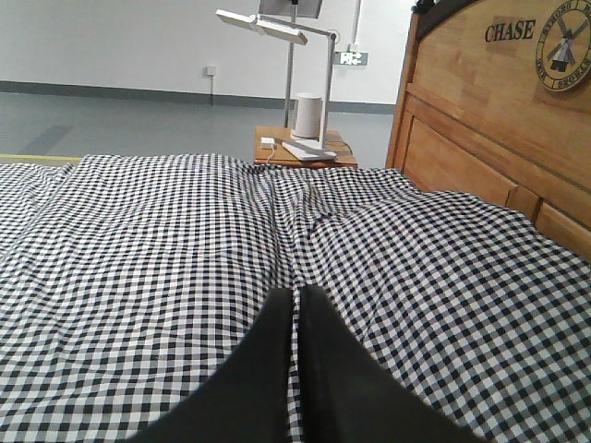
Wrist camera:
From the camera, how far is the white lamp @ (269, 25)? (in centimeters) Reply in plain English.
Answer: The depth of the white lamp @ (269, 25) is 146.3 centimeters.
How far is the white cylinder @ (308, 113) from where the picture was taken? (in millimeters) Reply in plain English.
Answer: From the lens, the white cylinder @ (308, 113) is about 1939 millimeters away.
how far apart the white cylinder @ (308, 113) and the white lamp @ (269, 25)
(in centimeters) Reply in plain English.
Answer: The segment joining the white cylinder @ (308, 113) and the white lamp @ (269, 25) has a length of 52.9 centimeters.
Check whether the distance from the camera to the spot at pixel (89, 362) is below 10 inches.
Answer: No.
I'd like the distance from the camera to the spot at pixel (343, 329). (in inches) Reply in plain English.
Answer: In this image, the depth of the spot at pixel (343, 329) is roughly 3.6 inches.
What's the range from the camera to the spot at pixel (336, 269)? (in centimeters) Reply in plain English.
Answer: The z-distance from the camera to the spot at pixel (336, 269) is 87.2 centimeters.
